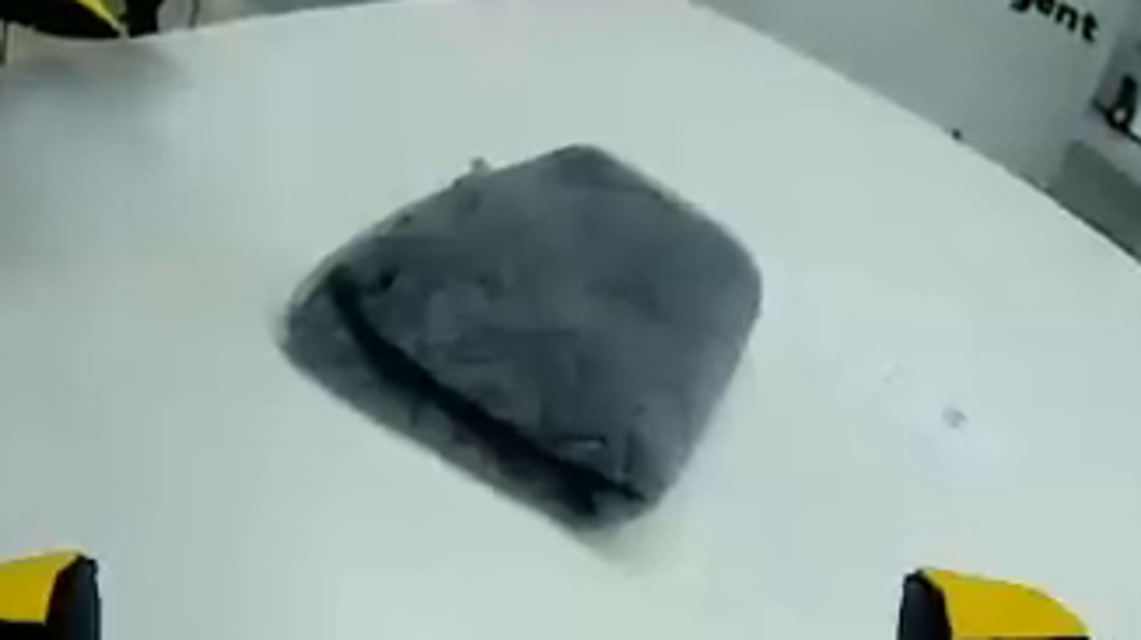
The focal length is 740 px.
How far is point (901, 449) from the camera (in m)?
0.367
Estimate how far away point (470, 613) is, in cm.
26.1
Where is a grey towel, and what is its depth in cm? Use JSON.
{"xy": [547, 320], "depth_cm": 31.4}
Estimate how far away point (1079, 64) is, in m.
1.777
